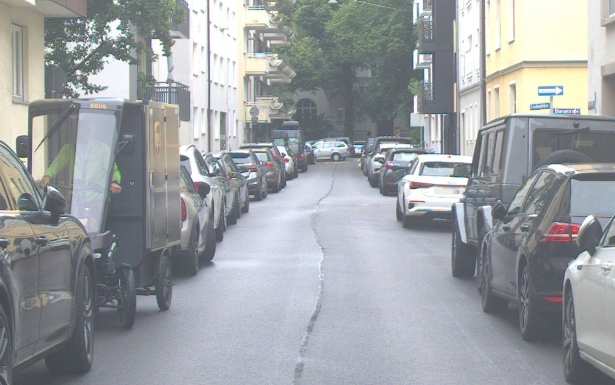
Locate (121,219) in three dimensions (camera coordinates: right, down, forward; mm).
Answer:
(-1659, 240, 15565)

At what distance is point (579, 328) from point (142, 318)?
4.49 m

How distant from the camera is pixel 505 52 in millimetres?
62806

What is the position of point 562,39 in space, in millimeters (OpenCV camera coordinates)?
(7603, -4507, 51657)

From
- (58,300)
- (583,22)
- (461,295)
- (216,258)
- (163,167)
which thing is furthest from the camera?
(583,22)

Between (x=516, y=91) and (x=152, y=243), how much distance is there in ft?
149

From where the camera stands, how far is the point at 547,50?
170 feet

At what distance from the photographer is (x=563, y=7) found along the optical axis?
51622mm

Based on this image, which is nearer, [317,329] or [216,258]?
[317,329]

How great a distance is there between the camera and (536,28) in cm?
5242

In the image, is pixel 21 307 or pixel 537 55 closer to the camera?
pixel 21 307

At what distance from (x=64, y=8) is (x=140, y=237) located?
20.9 metres

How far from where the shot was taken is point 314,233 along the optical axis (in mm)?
30650

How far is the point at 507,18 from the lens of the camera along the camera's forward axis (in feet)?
209

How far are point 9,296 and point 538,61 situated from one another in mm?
43376

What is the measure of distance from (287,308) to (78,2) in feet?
61.2

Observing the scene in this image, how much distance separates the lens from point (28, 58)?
34257mm

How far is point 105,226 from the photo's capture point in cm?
1516

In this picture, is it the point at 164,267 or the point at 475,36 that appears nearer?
the point at 164,267

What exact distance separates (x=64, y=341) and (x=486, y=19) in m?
61.7

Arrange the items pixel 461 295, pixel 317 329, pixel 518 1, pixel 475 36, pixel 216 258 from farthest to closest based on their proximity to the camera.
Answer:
pixel 475 36 > pixel 518 1 > pixel 216 258 > pixel 461 295 > pixel 317 329

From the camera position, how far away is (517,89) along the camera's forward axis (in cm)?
5768

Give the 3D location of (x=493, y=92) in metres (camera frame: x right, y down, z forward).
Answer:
(7.39, -3.97, 69.01)
